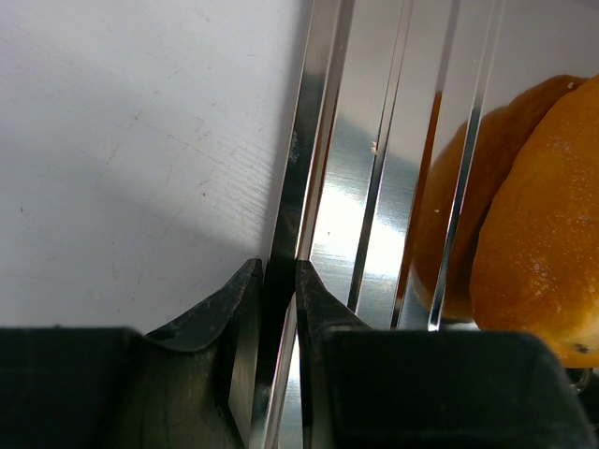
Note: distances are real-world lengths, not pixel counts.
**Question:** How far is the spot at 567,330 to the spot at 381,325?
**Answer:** approx 2.8 inches

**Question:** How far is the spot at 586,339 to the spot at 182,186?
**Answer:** approx 6.5 inches

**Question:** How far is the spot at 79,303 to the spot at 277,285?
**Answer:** approx 3.0 inches

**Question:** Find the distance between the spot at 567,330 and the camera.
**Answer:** It's roughly 5.4 inches from the lens.

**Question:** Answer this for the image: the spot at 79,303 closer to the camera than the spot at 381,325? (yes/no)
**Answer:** Yes.

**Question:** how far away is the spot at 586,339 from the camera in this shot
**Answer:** 5.5 inches, roughly.

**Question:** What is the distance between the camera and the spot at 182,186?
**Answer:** 5.5 inches or so.

